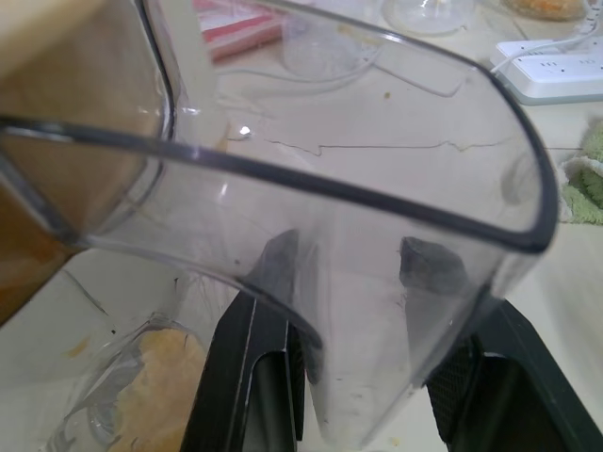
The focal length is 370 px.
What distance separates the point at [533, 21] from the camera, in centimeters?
49.2 centimeters
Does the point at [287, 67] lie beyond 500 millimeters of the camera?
no
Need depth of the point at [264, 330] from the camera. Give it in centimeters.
6.5 centimeters
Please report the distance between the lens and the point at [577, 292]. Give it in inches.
8.6 inches
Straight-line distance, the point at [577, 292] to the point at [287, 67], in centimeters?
27.5 centimeters
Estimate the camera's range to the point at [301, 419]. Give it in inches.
2.9 inches
